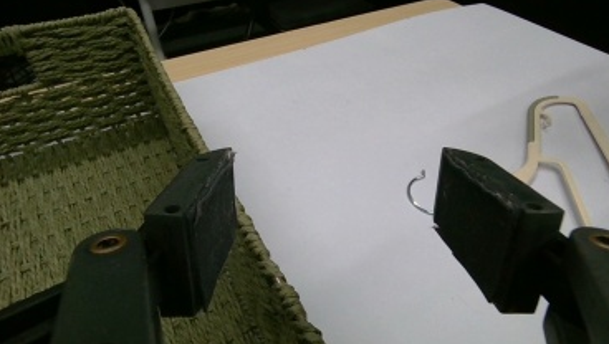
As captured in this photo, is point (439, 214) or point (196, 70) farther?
point (196, 70)

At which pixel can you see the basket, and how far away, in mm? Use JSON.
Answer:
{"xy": [55, 167], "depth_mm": 335}

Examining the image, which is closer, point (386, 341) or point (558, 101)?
point (386, 341)

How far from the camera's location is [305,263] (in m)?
0.271

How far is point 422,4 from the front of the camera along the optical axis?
0.689 meters

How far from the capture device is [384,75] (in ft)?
1.539

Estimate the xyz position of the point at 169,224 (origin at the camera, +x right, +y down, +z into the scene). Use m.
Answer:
(-0.027, 0.011, 0.073)

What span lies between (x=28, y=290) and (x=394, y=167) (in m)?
0.307

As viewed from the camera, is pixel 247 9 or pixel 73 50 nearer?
pixel 73 50

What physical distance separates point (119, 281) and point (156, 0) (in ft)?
5.649

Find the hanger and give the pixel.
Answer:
(601,144)

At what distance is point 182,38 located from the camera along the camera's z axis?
176.3cm

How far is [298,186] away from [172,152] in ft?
0.424

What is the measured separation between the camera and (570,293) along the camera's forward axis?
0.065 metres

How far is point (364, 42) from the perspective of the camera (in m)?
0.537

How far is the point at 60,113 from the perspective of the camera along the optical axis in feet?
1.114

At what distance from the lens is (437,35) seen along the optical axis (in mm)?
560

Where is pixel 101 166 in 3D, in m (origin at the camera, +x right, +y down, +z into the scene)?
(-0.189, -0.005, 0.338)

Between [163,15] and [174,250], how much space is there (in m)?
1.947
